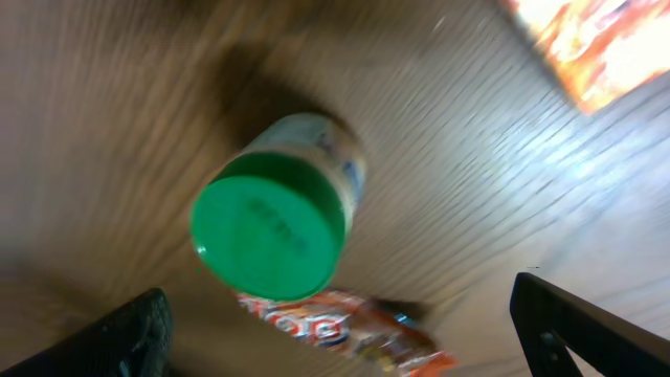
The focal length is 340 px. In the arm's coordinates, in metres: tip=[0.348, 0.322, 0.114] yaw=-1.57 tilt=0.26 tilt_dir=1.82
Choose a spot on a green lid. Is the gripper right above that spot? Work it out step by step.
Green lid: pixel (270, 226)
Spot straight below the gripper: (386, 151)
Offset right in the image ≈ -0.035 m
Offset up in the image ≈ -0.002 m
Image right, in the arm's axes = (cos(yaw), sin(yaw)) = (cos(-1.57), sin(-1.57)) = (0.001, -1.000)
Image up, in the arm's axes = (-sin(yaw), cos(yaw)) = (1.000, 0.001)
Move = offset right × image right + offset up × image up = -0.035 × (0.001, -1.000) + (-0.002) × (1.000, 0.001) = (-0.002, 0.035) m
Goal = tip + move = (0.348, 0.322) + (-0.002, 0.035) = (0.346, 0.357) m
Length of the move = √((-0.002)² + 0.035²) = 0.035 m
Lined up (within 0.02 m)? 0.035 ≥ 0.02, so no
